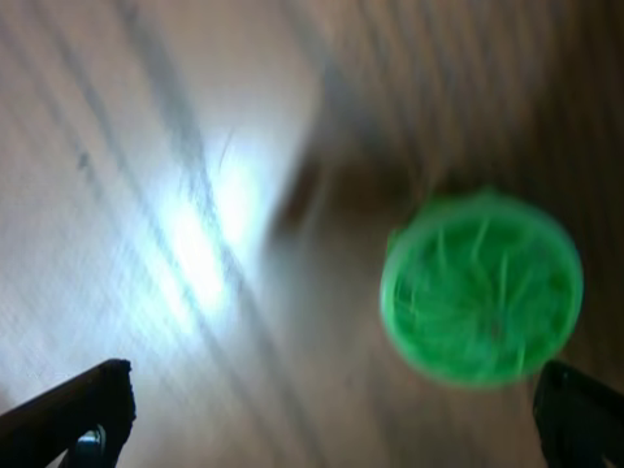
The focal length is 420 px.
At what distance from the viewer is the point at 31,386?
170 mm

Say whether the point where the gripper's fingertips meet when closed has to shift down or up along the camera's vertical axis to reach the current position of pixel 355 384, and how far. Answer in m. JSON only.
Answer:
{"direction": "down", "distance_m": 0.019}

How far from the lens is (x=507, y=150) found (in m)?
0.12

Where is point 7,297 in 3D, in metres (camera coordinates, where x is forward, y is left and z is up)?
(0.158, 0.111, -0.023)

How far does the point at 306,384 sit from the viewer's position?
152mm

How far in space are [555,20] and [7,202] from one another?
0.581 feet

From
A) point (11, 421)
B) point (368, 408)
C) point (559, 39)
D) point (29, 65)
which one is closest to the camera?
point (11, 421)

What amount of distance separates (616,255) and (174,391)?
0.517 ft

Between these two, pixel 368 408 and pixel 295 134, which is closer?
pixel 295 134

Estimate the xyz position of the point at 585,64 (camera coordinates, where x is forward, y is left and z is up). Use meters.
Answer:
(0.109, -0.073, 0.045)

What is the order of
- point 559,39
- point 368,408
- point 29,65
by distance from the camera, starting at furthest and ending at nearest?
point 368,408 > point 29,65 > point 559,39

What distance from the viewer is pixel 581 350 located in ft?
0.44

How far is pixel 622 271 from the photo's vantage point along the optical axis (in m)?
0.12

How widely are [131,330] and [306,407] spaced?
0.07m

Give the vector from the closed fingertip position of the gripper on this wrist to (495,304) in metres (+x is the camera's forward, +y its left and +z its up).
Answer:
(0.014, -0.045, 0.015)

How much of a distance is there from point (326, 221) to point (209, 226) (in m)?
0.04

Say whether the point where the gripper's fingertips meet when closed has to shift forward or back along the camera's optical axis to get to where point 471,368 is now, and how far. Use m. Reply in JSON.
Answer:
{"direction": "forward", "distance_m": 0.019}

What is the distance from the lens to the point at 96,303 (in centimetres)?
15.3

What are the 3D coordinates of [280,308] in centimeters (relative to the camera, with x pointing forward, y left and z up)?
(14.4, 1.1, -2.5)

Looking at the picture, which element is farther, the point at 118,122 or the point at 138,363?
the point at 138,363

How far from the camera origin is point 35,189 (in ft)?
0.47

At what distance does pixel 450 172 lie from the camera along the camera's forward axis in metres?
0.12

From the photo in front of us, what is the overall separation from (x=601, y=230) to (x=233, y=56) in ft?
0.39

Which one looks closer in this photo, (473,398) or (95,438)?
(95,438)

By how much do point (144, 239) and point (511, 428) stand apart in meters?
0.14

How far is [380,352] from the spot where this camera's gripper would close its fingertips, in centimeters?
5.4

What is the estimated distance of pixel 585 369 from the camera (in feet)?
0.44
